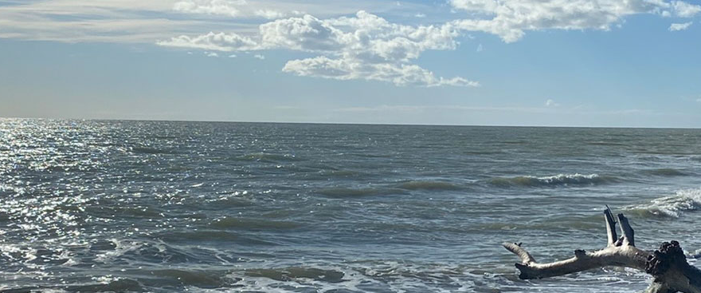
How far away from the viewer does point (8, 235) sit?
52.2ft

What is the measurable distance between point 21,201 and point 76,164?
17845 millimetres

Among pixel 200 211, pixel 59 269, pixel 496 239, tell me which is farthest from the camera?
pixel 200 211

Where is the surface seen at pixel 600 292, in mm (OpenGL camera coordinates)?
(2942, -1724, -9431)

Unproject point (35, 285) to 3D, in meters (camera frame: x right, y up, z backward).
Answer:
(-3.62, -1.65, -10.48)

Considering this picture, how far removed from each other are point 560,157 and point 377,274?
36.6 meters

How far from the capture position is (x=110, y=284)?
1044cm

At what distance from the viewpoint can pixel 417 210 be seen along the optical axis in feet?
63.2

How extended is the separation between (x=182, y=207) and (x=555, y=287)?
39.5 ft

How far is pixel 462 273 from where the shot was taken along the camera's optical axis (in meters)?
11.0

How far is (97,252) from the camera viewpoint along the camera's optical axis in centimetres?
1332

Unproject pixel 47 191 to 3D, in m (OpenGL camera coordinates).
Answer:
(-8.61, -1.35, -26.04)

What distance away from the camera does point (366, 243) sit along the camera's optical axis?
46.1ft

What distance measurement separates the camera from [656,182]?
28775 mm

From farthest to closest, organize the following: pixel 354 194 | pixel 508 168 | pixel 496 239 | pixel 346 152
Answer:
pixel 346 152 → pixel 508 168 → pixel 354 194 → pixel 496 239

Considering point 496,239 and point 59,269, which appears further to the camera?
point 496,239

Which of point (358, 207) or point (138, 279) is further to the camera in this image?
point (358, 207)

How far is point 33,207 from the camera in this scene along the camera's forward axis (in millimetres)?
21031

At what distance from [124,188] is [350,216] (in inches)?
438

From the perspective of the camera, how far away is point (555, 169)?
35349mm

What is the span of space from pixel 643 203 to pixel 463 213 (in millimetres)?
5265

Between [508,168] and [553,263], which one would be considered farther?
[508,168]

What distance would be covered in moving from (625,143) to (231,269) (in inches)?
2709
